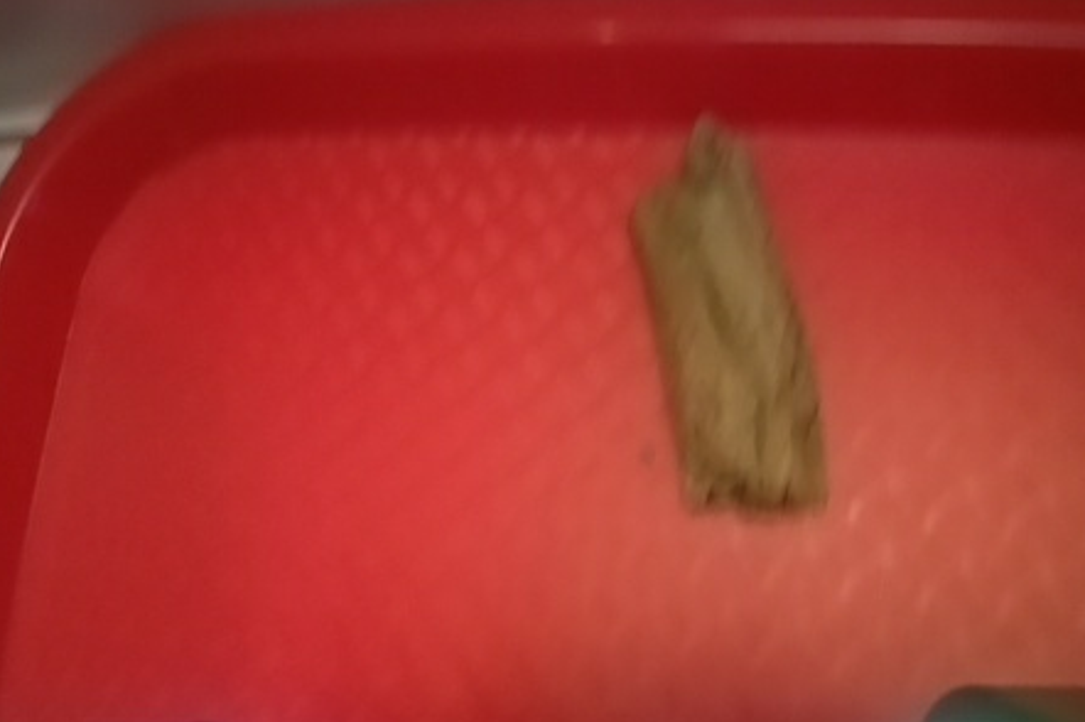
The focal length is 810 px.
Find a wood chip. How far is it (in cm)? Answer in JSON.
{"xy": [730, 337], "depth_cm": 13.0}
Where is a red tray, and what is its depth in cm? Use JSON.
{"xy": [303, 57], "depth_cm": 15.3}
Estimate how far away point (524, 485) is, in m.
0.144
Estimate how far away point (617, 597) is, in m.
0.138
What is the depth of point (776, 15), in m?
0.131
